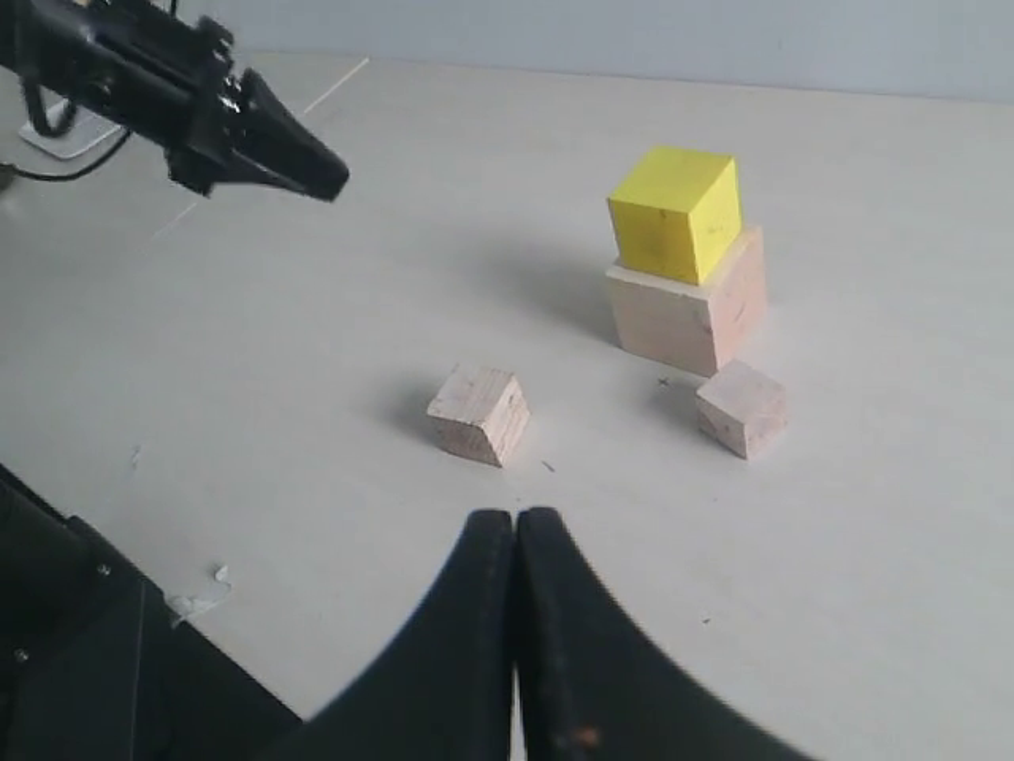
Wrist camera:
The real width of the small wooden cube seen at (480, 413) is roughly 67 millimeters.
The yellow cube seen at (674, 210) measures 91 millimeters across.
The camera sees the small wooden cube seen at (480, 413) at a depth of 536 millimeters.
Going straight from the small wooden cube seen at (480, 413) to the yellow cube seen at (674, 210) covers 185 millimeters.
